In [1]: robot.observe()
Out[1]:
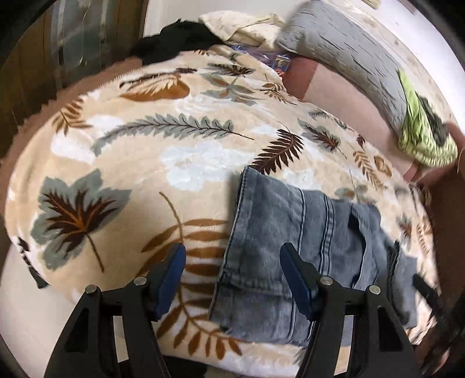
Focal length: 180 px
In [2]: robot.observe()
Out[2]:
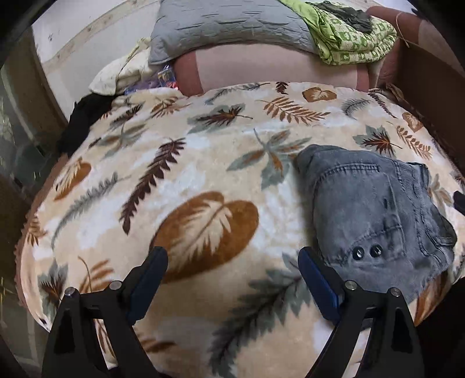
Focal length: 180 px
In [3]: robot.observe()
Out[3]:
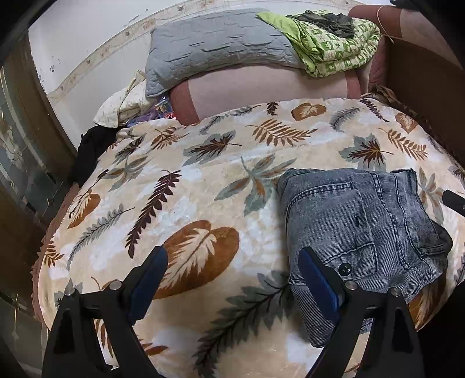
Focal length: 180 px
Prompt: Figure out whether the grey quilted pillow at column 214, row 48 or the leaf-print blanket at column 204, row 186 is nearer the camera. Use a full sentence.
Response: Between the grey quilted pillow at column 214, row 48 and the leaf-print blanket at column 204, row 186, the nearer to the camera turns out to be the leaf-print blanket.

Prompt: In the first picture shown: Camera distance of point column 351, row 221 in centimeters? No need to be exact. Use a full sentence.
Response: The range from the camera to point column 351, row 221 is 18 centimeters.

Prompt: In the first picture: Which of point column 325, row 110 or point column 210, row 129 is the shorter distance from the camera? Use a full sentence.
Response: Of the two, point column 325, row 110 and point column 210, row 129, the one nearest the camera is point column 210, row 129.

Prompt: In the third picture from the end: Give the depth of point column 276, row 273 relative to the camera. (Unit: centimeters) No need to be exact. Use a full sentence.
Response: Looking through the camera, point column 276, row 273 is about 14 centimeters away.

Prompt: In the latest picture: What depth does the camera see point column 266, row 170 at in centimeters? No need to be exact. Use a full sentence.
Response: Point column 266, row 170 sits 34 centimeters from the camera.

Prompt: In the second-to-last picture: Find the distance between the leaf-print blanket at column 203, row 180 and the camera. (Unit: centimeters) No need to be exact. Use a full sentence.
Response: The picture puts the leaf-print blanket at column 203, row 180 at a depth of 27 centimeters.

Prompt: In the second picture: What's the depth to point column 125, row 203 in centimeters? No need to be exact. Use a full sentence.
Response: The depth of point column 125, row 203 is 25 centimeters.

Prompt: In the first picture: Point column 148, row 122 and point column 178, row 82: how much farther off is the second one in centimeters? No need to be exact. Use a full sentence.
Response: The range offset of point column 178, row 82 beyond point column 148, row 122 is 5 centimeters.

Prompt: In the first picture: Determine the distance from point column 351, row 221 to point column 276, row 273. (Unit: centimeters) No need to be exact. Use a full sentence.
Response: As the crow flies, point column 351, row 221 to point column 276, row 273 is 12 centimeters.

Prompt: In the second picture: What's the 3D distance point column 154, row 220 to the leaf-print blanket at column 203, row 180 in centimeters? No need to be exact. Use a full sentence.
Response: The distance of point column 154, row 220 from the leaf-print blanket at column 203, row 180 is about 9 centimeters.

